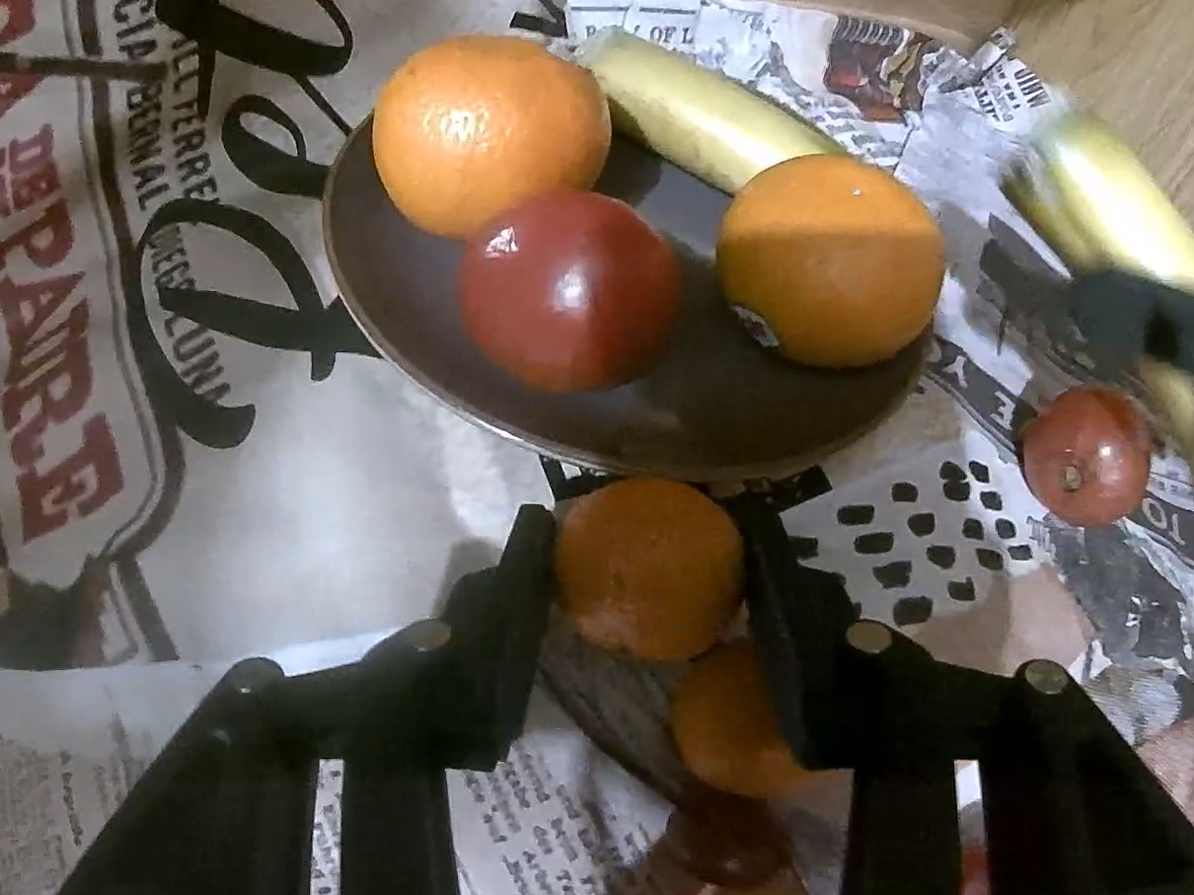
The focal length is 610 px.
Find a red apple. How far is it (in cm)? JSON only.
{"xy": [567, 294], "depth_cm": 12.0}
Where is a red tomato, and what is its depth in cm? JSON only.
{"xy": [1085, 457], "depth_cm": 14.9}
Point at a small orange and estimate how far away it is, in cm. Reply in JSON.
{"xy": [646, 565], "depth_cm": 9.8}
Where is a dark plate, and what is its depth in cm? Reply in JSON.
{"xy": [730, 412], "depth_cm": 15.1}
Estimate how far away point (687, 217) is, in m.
0.20
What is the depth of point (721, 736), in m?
0.09
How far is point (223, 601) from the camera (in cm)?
10.2
